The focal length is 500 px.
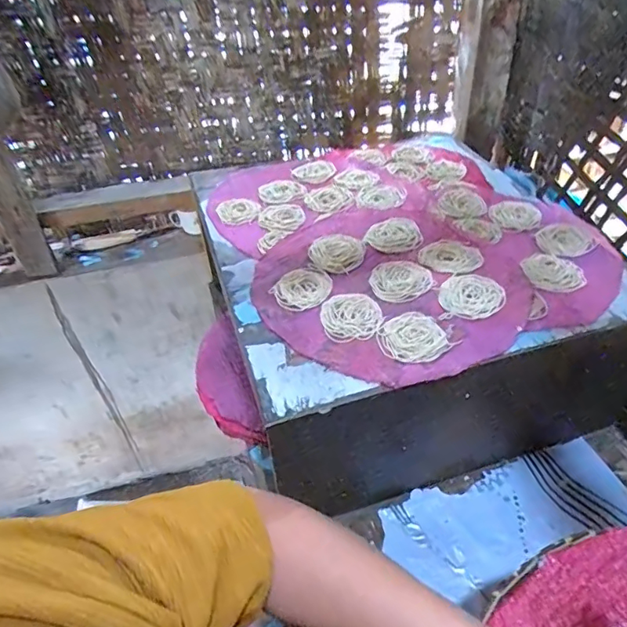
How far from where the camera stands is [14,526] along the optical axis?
0.24m

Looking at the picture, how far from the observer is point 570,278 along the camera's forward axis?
2.094ft

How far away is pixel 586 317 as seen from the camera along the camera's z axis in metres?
0.59

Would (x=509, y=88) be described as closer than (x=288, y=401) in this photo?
No

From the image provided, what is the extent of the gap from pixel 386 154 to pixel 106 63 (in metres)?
0.59

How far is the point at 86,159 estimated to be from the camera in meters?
1.08

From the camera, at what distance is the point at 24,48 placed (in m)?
0.96

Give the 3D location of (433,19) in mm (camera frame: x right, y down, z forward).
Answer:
(249, -609, 1053)

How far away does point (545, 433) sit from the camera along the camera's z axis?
2.289 ft

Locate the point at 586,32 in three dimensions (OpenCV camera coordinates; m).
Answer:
(0.482, -0.494, 0.885)

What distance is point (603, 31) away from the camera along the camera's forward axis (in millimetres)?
853

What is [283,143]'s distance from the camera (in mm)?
1144

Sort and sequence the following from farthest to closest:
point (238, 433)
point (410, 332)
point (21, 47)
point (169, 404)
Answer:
point (169, 404)
point (21, 47)
point (238, 433)
point (410, 332)

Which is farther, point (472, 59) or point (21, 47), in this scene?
point (472, 59)

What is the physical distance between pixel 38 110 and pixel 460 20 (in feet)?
2.83

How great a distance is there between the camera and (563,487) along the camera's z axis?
0.68 m

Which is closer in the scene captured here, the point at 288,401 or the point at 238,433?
the point at 288,401

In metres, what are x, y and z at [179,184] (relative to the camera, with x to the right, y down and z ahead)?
(-0.289, -0.277, 1.101)

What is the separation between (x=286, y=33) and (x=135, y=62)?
0.990 ft

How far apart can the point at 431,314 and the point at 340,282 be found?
131 mm

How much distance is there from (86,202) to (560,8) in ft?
3.21

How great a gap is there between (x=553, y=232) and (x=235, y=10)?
72.5 centimetres

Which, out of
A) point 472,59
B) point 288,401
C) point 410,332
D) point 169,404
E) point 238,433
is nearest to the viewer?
point 288,401
